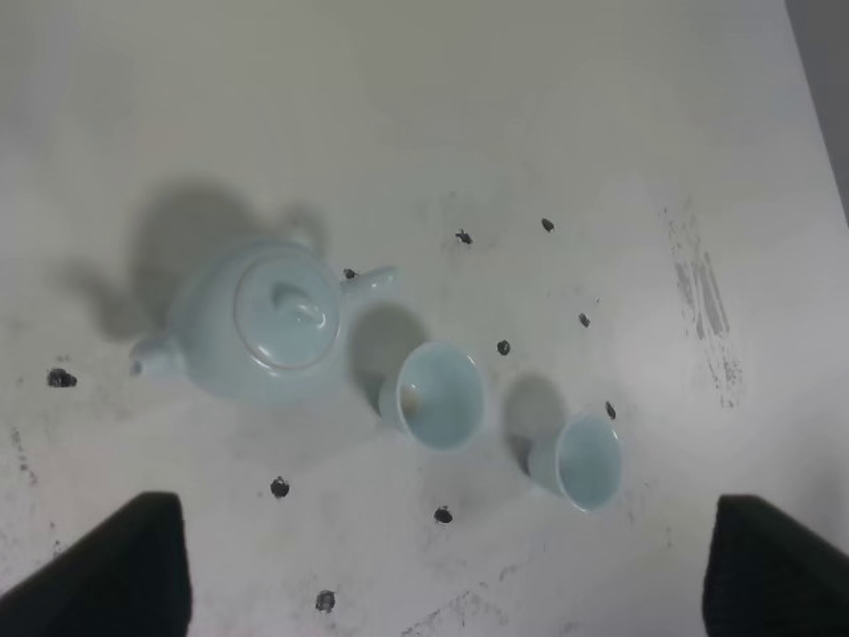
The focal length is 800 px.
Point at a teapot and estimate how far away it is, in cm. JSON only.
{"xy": [255, 331], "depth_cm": 31.4}
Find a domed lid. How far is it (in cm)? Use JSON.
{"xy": [287, 299], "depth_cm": 32.1}
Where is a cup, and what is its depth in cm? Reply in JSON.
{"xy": [431, 398], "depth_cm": 43.6}
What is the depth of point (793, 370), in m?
0.696
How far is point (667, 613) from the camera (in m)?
0.556
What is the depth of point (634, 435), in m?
0.559
